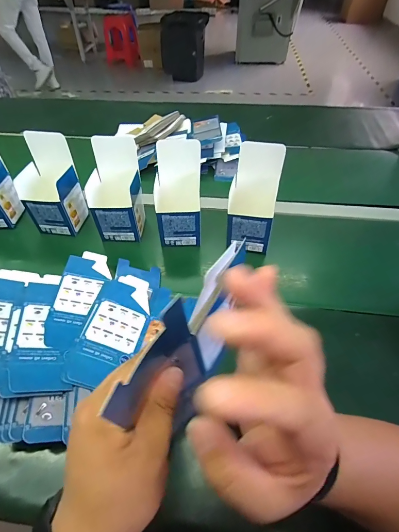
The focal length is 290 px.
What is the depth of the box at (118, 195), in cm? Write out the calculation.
Edges: (106, 136), (119, 241)
True size ≈ 20.7 cm
Size in the image = sqrt((119 - 106)^2 + (241 - 136)^2) = 106 px
Depth = focal length * true size / size in the image = 290 * 20.7 / 106 = 56.6 cm
